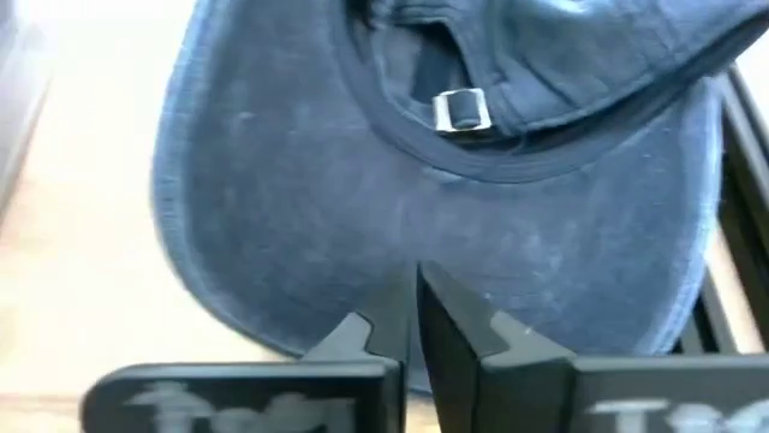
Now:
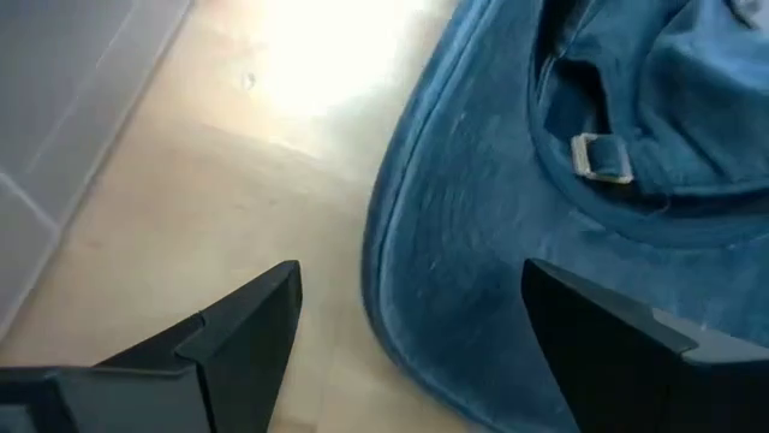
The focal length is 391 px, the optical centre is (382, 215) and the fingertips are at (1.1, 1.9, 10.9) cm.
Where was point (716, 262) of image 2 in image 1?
[572, 184]
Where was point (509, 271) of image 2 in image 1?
[365, 238]
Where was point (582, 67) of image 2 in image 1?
[437, 27]
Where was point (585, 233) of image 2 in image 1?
[443, 186]
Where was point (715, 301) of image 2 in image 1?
[570, 221]
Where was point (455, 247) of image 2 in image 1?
[293, 230]
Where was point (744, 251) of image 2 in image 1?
[596, 169]
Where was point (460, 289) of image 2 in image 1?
[312, 263]
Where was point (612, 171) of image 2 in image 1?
[470, 121]
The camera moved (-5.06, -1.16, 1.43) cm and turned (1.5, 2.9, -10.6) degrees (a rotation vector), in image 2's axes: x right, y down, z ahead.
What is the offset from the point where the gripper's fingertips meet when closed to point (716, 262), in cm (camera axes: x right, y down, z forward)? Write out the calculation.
Same point in image 1: (572, 184)
Lens distortion: small
Corrected for the turn = (572, 184) rotated by (-1.5, -2.9, 10.6) degrees = (550, 228)
Shift in x = 550 − 716 = -166 px
Pixels from centre = 550 − 382 = 168 px
Depth = (focal length × move right − pixels from centre × move ahead) ÷ shift = (391 × (-5.06) − 168 × 1.43) ÷ (-166) = (-1978.46 − 240.24) ÷ (-166) = -2218.7 ÷ (-166) = 13.4 cm
Right of the camera ≈ 11.6 cm
Down from the camera ≈ 1.6 cm
From the fingertips = (right, down, depth) − fingertips = (11.6, 1.6, 13.4) − (1.1, 1.9, 10.9) = (10.5, -0.3, 2.5) cm
Between the fingers? no
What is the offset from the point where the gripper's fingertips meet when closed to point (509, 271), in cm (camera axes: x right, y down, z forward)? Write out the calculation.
Same point in image 1: (365, 238)
Lens distortion: small
Corrected for the turn = (365, 238) rotated by (-1.5, -2.9, 10.6) degrees = (340, 243)
Shift in x = 340 − 509 = -169 px
Pixels from centre = 340 − 382 = -42 px
Depth = (focal length × move right − pixels from centre × move ahead) ÷ shift = (391 × (-5.06) − (-42) × 1.43) ÷ (-169) = (-1978.46 − (-60.06)) ÷ (-169) = -1918.4 ÷ (-169) = 11.4 cm
Right of the camera = (x − centre x) × depth ÷ focal length = (509 − 382) × 11.4 ÷ 391 = 3.7 cm
Down from the camera = (y − centre y) × depth ÷ focal length = (271 − 215) × 11.4 ÷ 391 = 1.6 cm
From the fingertips = (right, down, depth) − fingertips = (3.7, 1.6, 11.4) − (1.1, 1.9, 10.9) = (2.6, -0.3, 0.5) cm
Between the fingers? maybe
